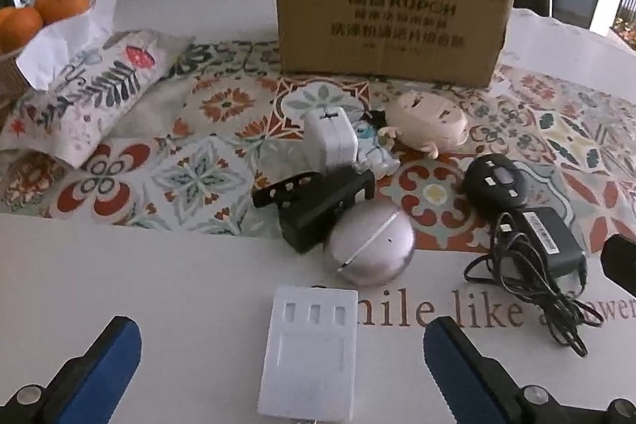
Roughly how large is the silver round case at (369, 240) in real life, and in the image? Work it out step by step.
True span ≈ 5.0 cm
Edges: (342, 213), (401, 272)
Span in pixels = √((401 - 342)² + (272 - 213)²) = 83 px
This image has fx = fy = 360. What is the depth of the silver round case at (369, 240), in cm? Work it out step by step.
Distance from the camera = focal length × true span / span in pixels = 360 × 5.0 / 83 = 21.7 cm
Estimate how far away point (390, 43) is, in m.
0.316
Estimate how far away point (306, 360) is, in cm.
18.0
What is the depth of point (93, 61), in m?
0.304
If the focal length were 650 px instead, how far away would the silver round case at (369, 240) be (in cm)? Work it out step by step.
Distance from the camera = focal length × true span / span in pixels = 650 × 5.0 / 83 = 39.2 cm
